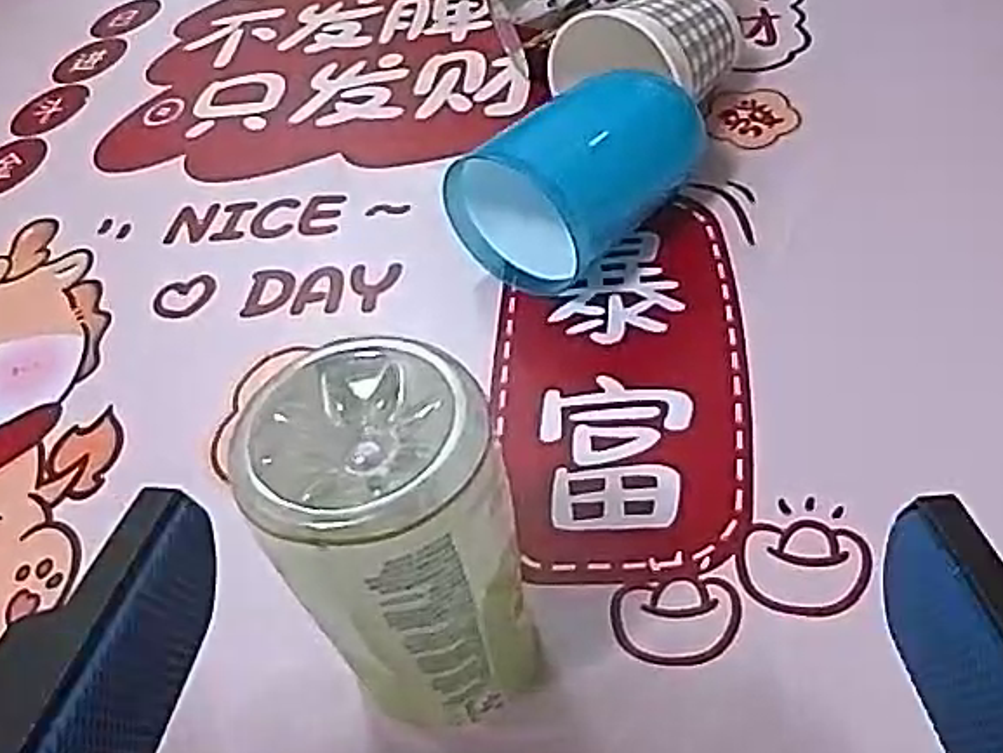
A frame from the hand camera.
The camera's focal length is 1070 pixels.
Is the blue cup @ (602, 157) small enough across to fit between gripper fingers set to 10 centimeters?
Yes.
Should the blue cup @ (602, 157) go down or up in the frame in order to reach the white paper cup @ (678, 32)?
up
